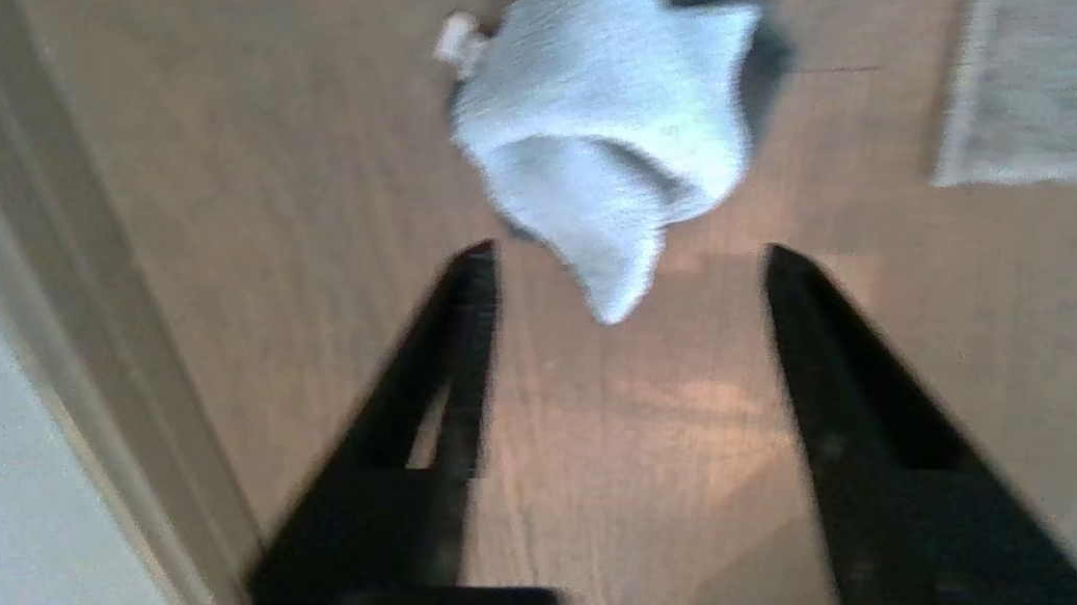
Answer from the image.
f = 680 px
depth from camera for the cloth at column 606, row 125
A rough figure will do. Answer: 0.22 m
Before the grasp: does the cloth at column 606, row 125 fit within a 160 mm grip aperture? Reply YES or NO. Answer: YES
